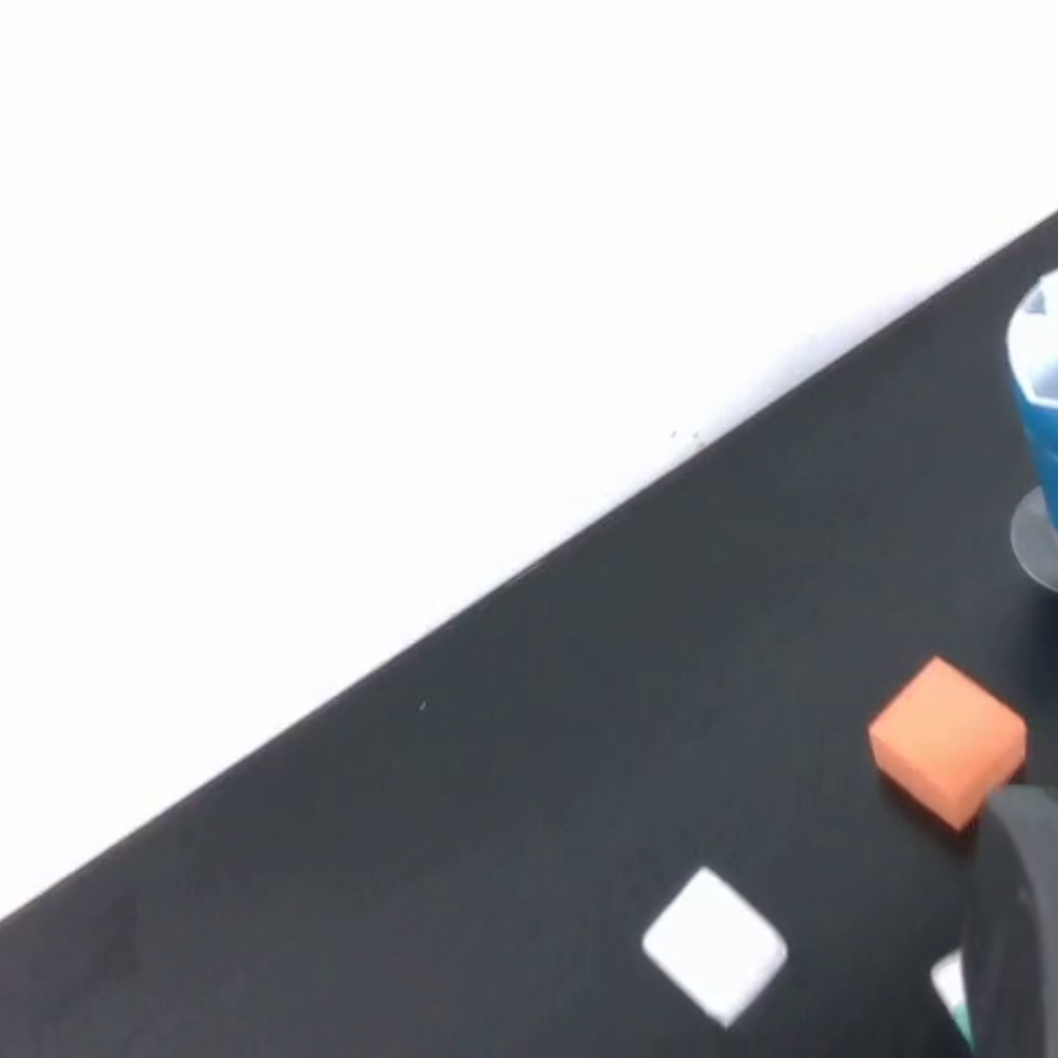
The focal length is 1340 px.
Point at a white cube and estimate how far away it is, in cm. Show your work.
Location: (708, 942)
Edges: (671, 906), (762, 990)
Size in pixels = sqrt((762 - 671)^2 + (990 - 906)^2) = 124 px
Actual size ≈ 4.0 cm
Distance from the camera = focal length * actual size / size in pixels = 1340 * 4.0 / 124 = 43.2 cm
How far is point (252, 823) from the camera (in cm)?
55.8
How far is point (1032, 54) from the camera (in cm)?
52.5
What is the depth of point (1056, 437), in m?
0.419
